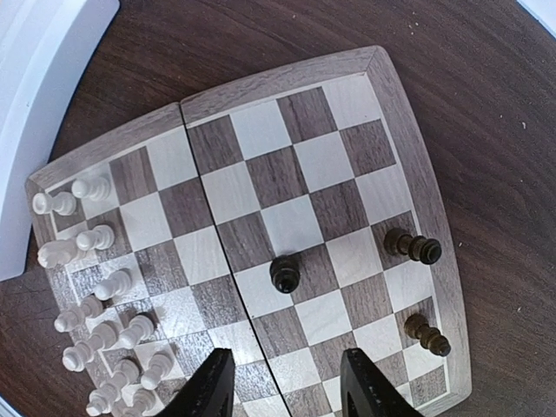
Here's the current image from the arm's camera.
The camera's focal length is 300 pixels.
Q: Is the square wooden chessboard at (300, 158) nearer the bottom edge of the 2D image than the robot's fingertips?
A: No.
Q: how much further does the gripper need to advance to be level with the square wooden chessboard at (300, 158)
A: Close to 10.8 cm.
